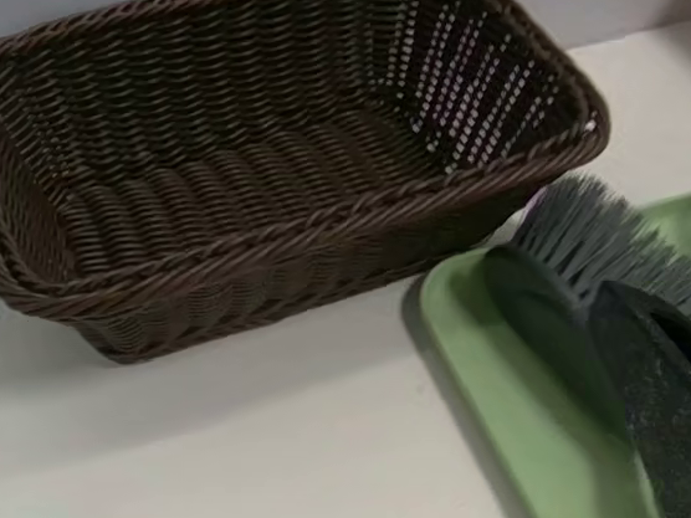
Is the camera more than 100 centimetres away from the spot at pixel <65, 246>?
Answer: No.
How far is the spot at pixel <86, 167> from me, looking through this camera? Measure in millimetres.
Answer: 482 millimetres.
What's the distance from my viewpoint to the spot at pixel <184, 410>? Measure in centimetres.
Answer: 39.5 centimetres.
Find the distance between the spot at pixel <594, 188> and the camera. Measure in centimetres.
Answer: 42.8 centimetres.
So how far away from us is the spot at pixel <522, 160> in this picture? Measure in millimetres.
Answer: 380 millimetres.
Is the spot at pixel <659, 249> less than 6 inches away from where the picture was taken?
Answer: No.
